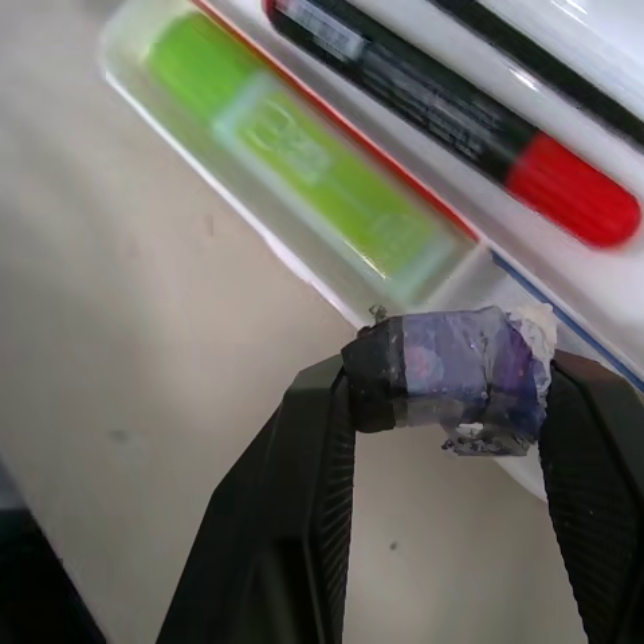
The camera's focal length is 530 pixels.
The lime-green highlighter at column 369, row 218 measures 23 millimetres across.
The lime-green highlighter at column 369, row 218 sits 135 millimetres from the camera.
